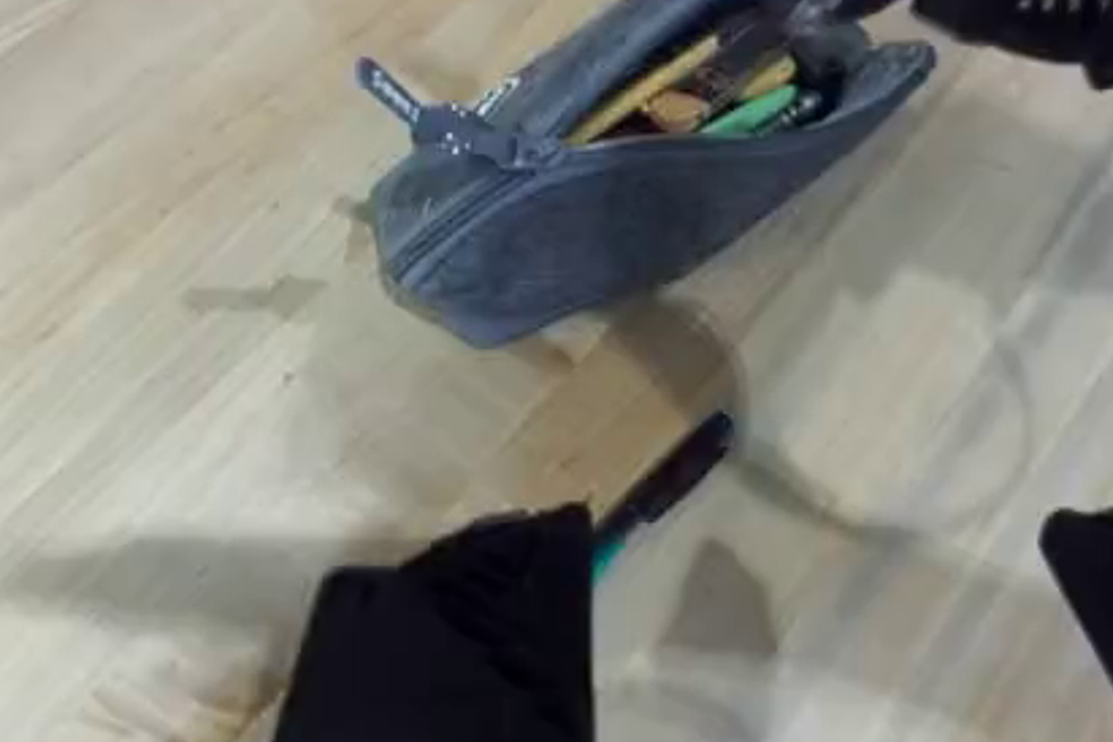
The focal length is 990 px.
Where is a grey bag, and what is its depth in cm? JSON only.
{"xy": [534, 226], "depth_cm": 33.3}
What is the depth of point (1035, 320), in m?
0.47
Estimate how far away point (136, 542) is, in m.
0.34
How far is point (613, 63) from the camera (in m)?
0.34
